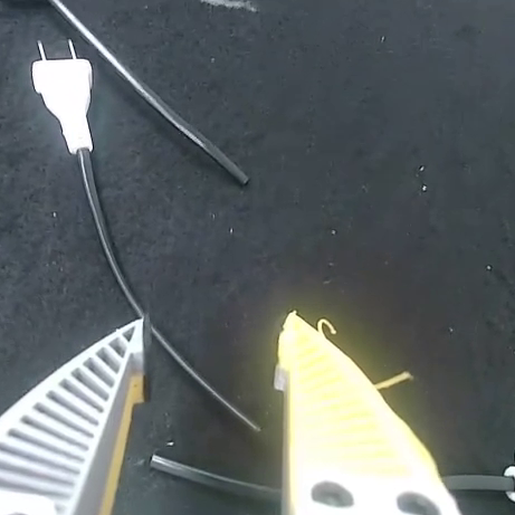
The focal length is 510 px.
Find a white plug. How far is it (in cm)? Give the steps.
Pixel: (62, 80)
Opposite edges: (41, 97), (89, 97)
Span in pixels = 89 - 41 = 48 px
True span ~ 1.9 cm
Depth = focal length * true span / span in pixels = 510 * 1.9 / 48 = 20.2 cm
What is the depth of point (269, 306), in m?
0.195
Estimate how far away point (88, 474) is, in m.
0.081
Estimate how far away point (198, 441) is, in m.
0.171
